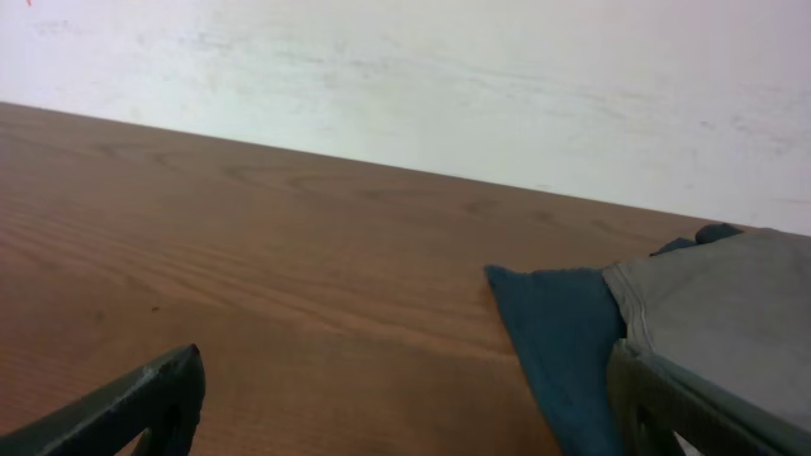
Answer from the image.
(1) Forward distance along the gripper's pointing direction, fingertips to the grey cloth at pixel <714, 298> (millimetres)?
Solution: roughly 217 mm
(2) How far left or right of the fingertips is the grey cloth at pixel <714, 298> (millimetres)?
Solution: 261 mm right
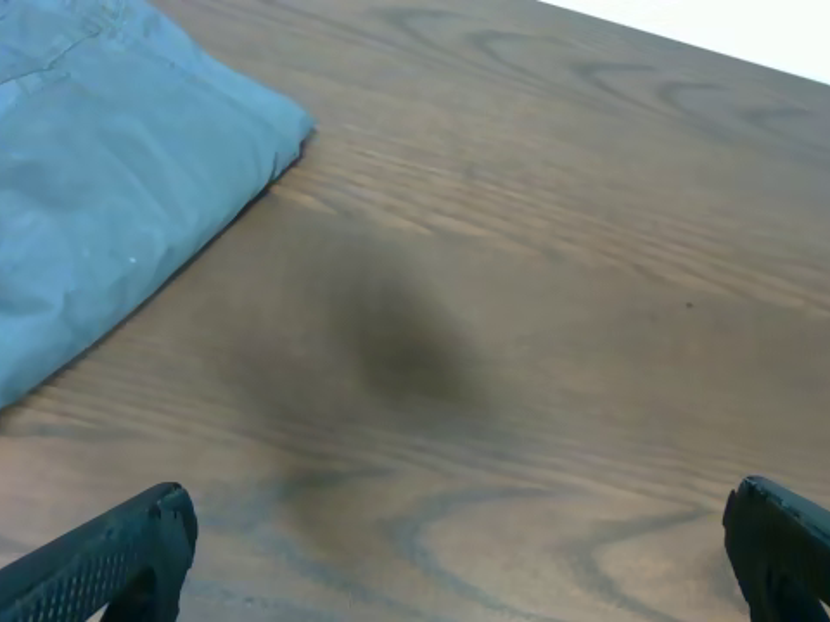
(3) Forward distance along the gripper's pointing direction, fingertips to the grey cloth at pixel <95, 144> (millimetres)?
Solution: roughly 281 mm
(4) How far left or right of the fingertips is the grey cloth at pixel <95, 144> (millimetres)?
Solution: 225 mm left
